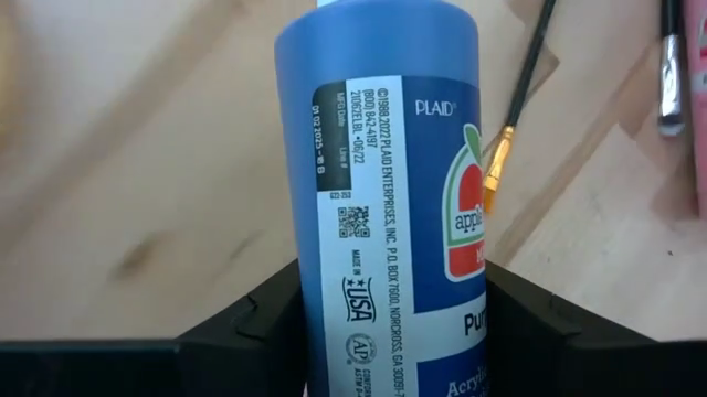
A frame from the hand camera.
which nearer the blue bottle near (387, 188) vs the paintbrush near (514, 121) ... the blue bottle
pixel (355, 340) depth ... 7 centimeters
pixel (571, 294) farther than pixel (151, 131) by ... 4 centimeters
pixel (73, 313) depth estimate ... 13 centimeters
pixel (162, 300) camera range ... 14 centimeters
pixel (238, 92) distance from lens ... 15 centimeters
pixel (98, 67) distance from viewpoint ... 13 centimeters
